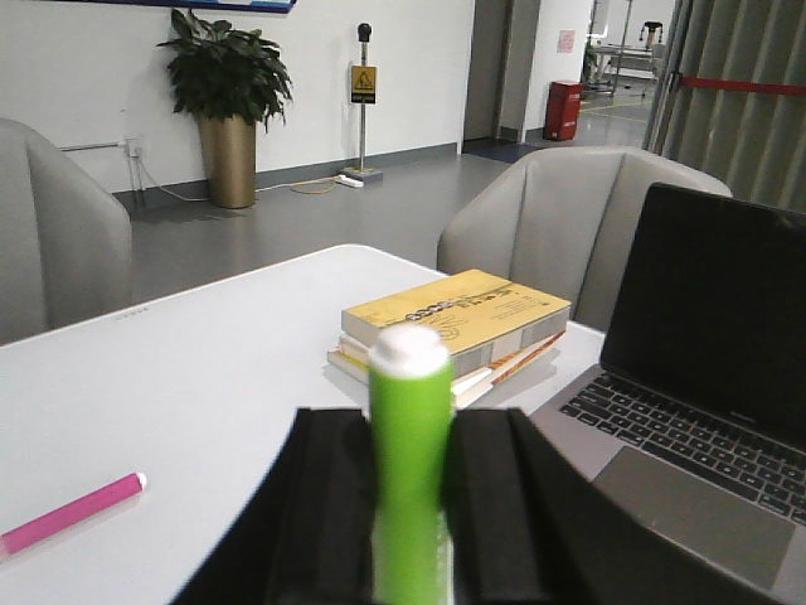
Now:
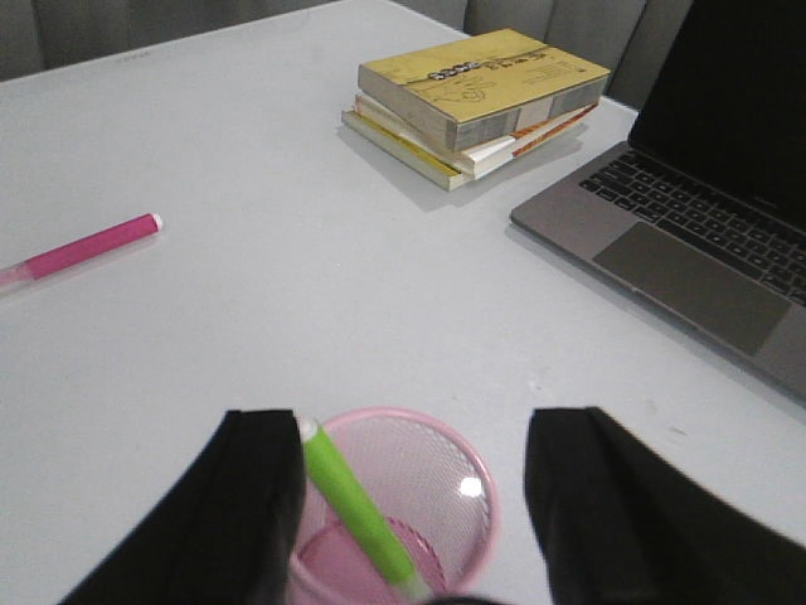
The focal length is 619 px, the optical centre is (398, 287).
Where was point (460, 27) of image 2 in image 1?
[434, 266]
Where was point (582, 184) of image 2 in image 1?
[562, 410]
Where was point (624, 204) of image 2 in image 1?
[606, 428]
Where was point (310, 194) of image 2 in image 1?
hidden
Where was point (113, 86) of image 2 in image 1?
[110, 343]
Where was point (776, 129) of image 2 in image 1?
[735, 348]
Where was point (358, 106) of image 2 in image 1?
[342, 347]
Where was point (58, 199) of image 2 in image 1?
[43, 463]
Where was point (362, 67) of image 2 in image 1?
[344, 312]
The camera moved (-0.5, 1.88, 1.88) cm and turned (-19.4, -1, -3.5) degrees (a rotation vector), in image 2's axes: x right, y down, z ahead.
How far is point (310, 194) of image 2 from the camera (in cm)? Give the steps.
Match in image 1: hidden, so can't triangulate
Depth ≈ 55.0 cm
